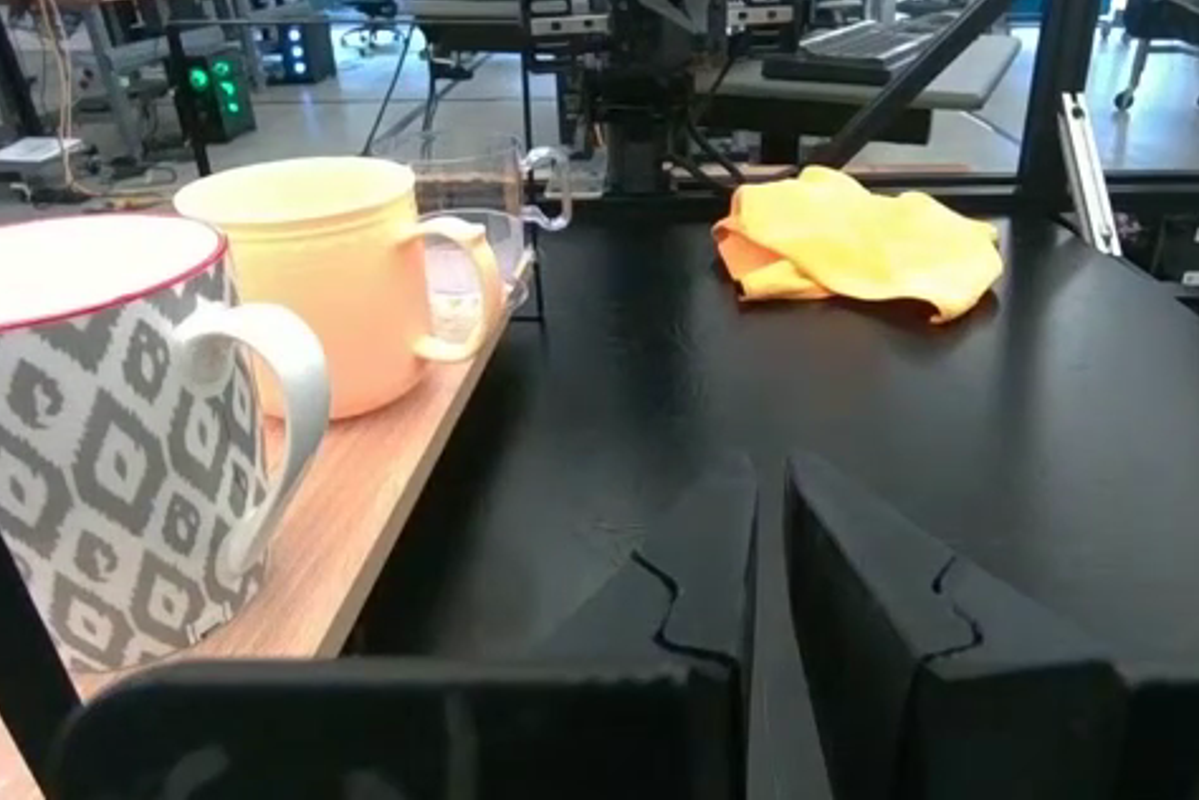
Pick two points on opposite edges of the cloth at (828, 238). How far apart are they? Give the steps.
True span ~ 20.4 cm
Opposite edges: (717, 225), (1000, 260)
Span in pixels = sqrt((1000 - 717)**2 + (260 - 225)**2) = 285 px
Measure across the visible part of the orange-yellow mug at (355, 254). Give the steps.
True span ~ 10.1 cm
Opposite edges: (286, 160), (435, 361)
Span in pixels = sqrt((435 - 286)**2 + (361 - 160)**2) = 250 px
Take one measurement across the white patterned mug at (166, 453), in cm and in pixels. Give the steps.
True span ~ 10.5 cm
Opposite edges: (44, 221), (244, 602)
Span in pixels = sqrt((244 - 44)**2 + (602 - 221)**2) = 430 px
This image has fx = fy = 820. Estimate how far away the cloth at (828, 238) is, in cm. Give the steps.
Distance = focal length * true span / span in pixels = 820 * 20.4 / 285 = 58.7 cm
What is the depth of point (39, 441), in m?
0.155
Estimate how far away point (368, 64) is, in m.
5.041
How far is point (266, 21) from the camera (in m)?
4.468
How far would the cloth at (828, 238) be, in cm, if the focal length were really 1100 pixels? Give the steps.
Distance = focal length * true span / span in pixels = 1100 * 20.4 / 285 = 78.7 cm
